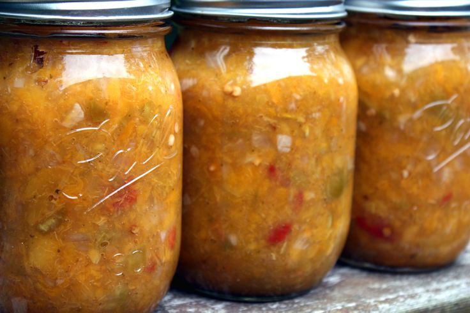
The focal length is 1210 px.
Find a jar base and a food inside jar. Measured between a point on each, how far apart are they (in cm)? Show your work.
Jar base: pixel (233, 297), depth ≈ 51.7 cm
Food inside jar: pixel (264, 160), depth ≈ 49.3 cm
Difference in the image plane ≈ 6.0 cm
Depth difference = 51.7 − 49.3 = 2.4 cm
Straight-line distance = √(difference in the image plane² + depth difference²) = √(6.0² + 2.4²) = 6.5 cm
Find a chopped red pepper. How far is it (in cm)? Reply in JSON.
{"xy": [375, 227], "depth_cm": 55.3}
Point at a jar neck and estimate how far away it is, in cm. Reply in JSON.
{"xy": [259, 25], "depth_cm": 48.7}
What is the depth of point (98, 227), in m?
0.46
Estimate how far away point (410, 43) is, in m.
0.53
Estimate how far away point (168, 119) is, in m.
0.47
